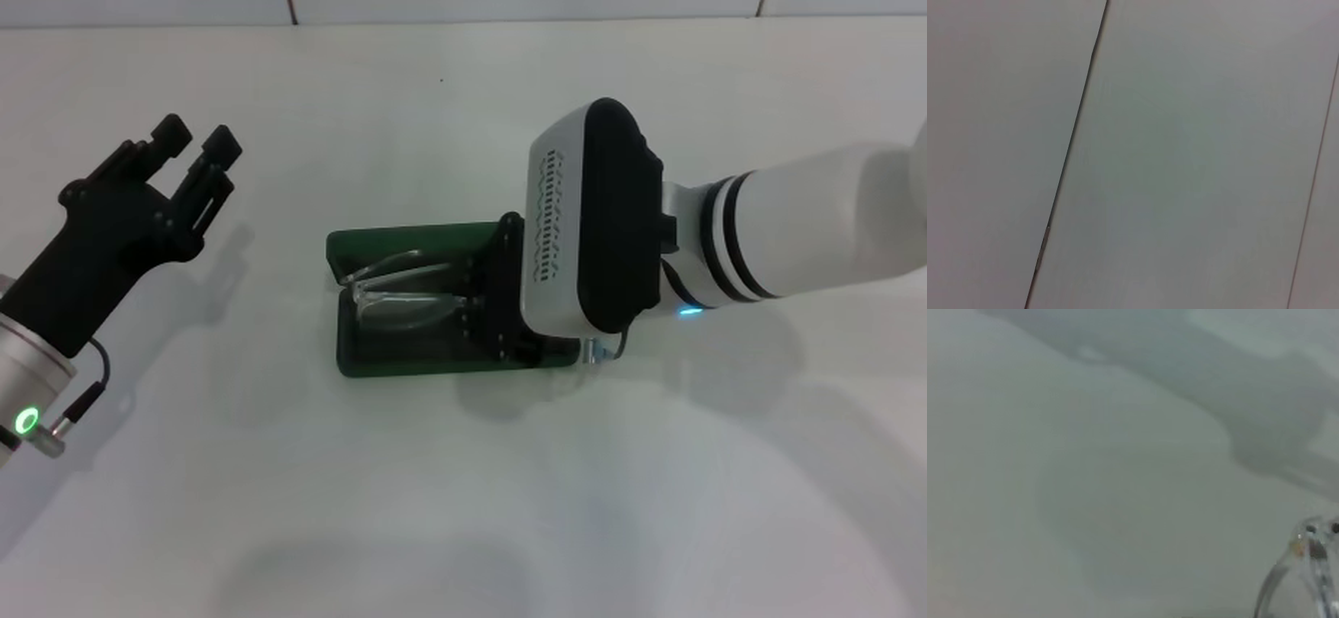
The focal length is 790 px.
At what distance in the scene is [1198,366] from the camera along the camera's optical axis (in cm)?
35.3

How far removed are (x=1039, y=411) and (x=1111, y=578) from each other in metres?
0.076

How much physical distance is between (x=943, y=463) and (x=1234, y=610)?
109 mm

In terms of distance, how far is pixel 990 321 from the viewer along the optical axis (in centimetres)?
32.6

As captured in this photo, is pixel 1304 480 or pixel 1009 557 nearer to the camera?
pixel 1009 557

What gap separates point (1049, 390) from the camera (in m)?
0.309

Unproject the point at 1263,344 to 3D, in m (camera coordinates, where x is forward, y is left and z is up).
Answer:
(0.383, -0.064, 0.058)

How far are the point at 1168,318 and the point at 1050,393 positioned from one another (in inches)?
3.55

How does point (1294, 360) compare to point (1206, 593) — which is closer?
point (1206, 593)

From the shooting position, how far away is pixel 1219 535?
28.7 cm

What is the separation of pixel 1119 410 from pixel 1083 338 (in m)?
0.043

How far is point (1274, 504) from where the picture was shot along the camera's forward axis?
30.8cm

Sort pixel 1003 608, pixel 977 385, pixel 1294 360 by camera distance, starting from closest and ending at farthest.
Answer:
pixel 1003 608 < pixel 977 385 < pixel 1294 360

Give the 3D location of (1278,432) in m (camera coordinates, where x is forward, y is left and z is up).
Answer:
(0.340, -0.063, 0.014)

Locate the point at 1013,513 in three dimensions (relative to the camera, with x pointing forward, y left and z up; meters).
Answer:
(0.262, 0.039, -0.016)

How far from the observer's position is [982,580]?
241 mm

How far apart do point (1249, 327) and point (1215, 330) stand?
0.072 feet

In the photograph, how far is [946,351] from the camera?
1.000 ft

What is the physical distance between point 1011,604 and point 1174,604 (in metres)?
0.054

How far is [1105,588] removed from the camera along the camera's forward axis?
25.4 cm

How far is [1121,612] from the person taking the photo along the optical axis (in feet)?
0.819

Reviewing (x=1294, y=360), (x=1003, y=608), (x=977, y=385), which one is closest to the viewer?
(x=1003, y=608)
